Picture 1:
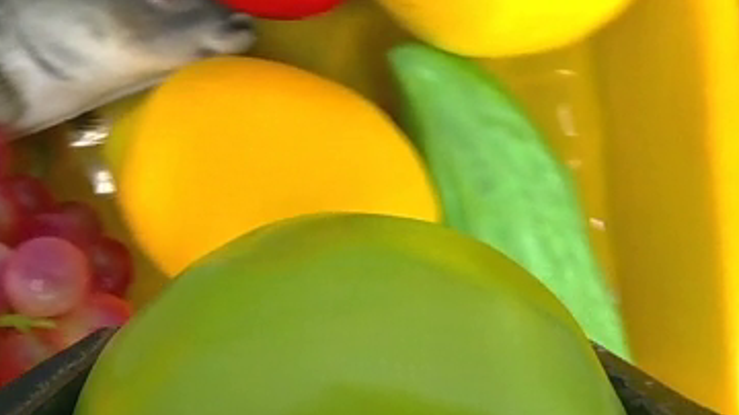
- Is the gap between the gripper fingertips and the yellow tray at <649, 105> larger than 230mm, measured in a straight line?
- Nope.
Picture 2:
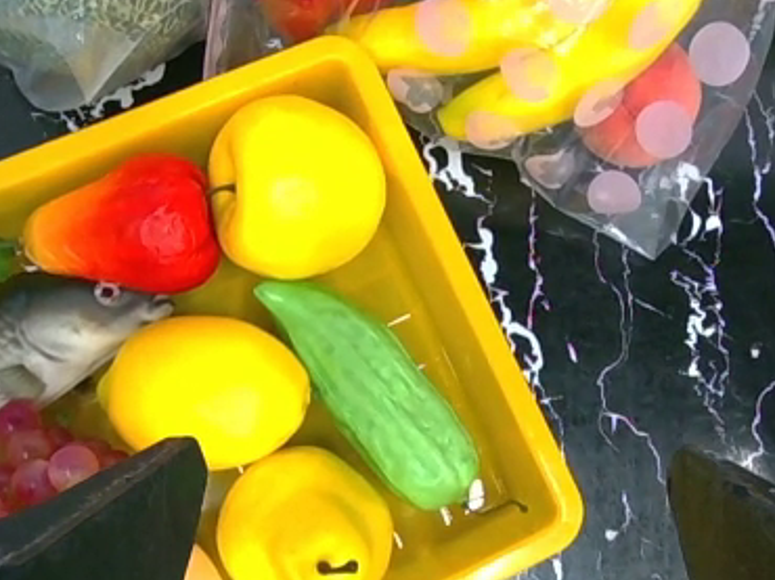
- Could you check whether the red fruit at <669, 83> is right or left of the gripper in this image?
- Right.
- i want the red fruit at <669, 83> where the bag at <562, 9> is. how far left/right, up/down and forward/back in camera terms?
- Left: 54mm, then up: 15mm, then back: 41mm.
